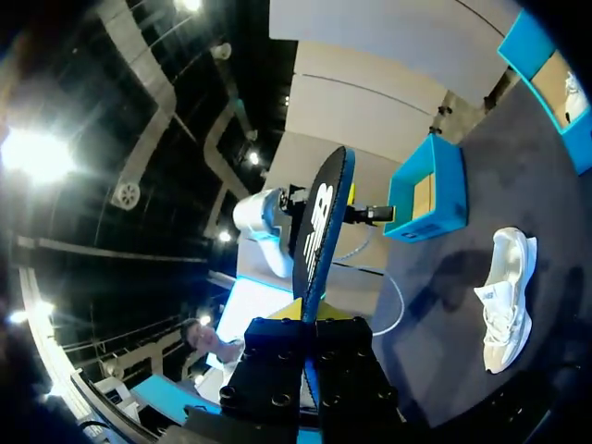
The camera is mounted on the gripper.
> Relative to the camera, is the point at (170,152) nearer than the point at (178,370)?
yes
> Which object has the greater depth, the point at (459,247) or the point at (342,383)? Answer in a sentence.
The more distant is the point at (459,247).
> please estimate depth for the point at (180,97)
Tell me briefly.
Roughly 2.76 m.
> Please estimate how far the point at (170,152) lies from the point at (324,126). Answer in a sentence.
I get 3.27 m.
